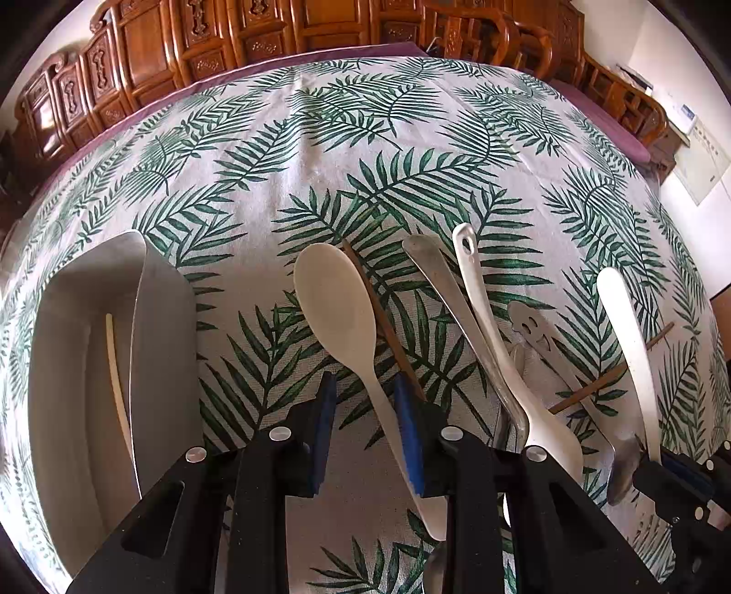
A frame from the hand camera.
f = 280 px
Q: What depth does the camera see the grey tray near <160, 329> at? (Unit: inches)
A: 4.0 inches
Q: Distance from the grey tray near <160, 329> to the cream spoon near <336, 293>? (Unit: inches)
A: 3.3 inches
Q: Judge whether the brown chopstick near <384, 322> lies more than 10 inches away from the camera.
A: no
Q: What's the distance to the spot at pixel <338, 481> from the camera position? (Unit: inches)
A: 4.3 inches
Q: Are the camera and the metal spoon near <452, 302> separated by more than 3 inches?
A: yes
